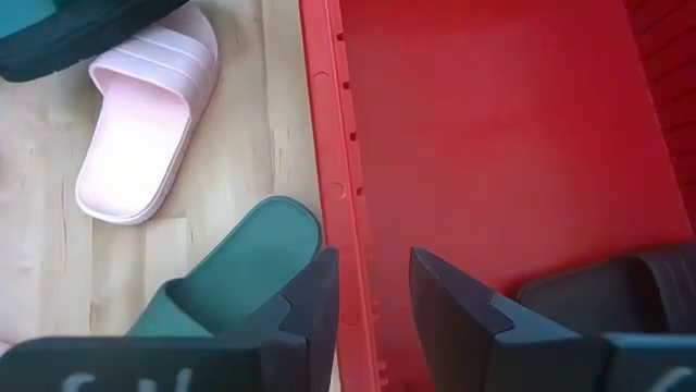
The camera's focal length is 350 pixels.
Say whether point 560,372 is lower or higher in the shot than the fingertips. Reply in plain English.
Point 560,372 is lower in the shot.
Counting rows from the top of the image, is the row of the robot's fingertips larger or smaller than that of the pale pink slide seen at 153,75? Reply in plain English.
The row number is larger for the robot's fingertips.
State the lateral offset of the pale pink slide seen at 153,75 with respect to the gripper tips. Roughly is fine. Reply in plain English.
To line the gripper up with the pale pink slide seen at 153,75, it needs to move 20 centimeters to the left.
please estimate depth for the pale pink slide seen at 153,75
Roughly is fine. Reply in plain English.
The distance between the lens and the pale pink slide seen at 153,75 is 34 centimeters.
